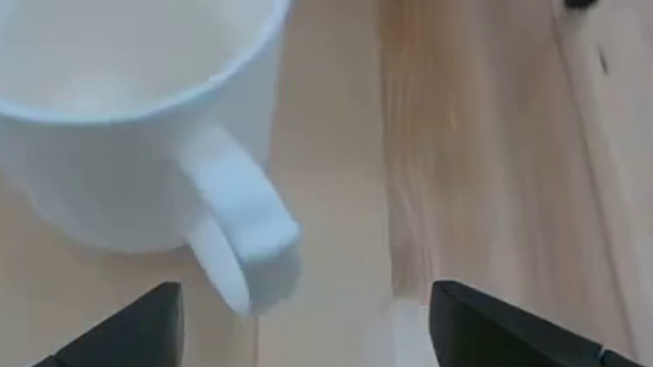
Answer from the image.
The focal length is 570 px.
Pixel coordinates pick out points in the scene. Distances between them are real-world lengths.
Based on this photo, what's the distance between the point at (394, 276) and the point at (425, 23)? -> ~108 mm.
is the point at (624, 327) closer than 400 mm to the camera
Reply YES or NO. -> YES.
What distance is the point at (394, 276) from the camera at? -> ~185 mm.
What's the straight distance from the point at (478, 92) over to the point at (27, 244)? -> ~170 mm.
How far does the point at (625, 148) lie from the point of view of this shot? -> ~220 mm.
